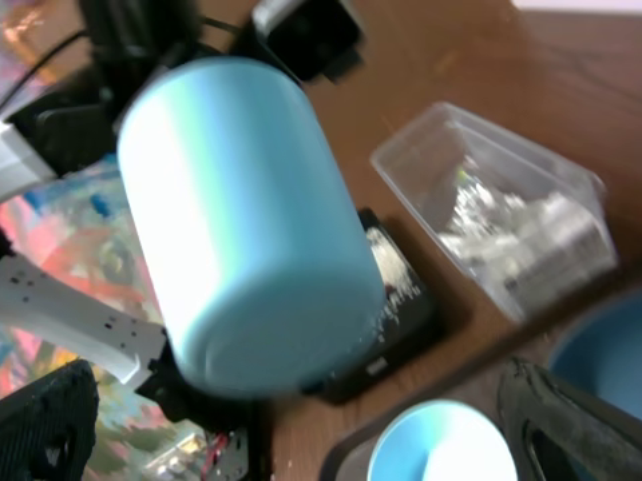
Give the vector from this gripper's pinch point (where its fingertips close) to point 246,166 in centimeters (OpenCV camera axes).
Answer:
(-1.1, -5.2, 1.0)

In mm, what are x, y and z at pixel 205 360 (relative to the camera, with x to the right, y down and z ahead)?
(-29, 30, 108)

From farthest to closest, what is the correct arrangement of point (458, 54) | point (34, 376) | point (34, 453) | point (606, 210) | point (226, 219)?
1. point (34, 376)
2. point (458, 54)
3. point (606, 210)
4. point (226, 219)
5. point (34, 453)

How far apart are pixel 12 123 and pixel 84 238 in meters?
0.829

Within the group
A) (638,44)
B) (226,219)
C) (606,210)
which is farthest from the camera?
(638,44)

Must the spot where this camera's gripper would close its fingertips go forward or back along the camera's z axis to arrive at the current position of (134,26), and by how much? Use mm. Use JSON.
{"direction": "forward", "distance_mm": 148}

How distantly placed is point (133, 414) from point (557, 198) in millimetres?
1366

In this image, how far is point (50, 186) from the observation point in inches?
37.29

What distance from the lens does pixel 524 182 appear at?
0.513 m

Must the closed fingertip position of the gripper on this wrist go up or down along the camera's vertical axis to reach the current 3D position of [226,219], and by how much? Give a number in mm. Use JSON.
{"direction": "up", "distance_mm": 39}

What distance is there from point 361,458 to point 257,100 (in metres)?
0.411

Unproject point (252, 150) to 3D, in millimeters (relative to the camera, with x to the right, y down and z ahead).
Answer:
(-17, -23, 107)

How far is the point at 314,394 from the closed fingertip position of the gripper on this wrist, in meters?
0.437

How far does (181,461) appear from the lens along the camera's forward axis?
0.539m

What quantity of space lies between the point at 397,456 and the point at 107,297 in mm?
930

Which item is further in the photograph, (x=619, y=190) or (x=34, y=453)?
(x=619, y=190)

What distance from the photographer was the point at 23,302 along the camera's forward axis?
1.362 feet

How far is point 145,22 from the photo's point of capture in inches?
9.47

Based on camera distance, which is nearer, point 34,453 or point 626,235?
point 34,453

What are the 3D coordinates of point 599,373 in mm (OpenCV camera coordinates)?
(207, 99, 338)

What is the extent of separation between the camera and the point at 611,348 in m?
0.338

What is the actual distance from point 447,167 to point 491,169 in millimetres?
76

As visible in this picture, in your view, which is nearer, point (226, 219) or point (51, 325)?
point (226, 219)

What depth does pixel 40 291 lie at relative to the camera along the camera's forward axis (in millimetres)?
434

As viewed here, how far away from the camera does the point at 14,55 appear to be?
91.1 centimetres

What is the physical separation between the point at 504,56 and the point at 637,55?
24.7cm

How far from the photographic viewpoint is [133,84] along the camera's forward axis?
0.271 meters
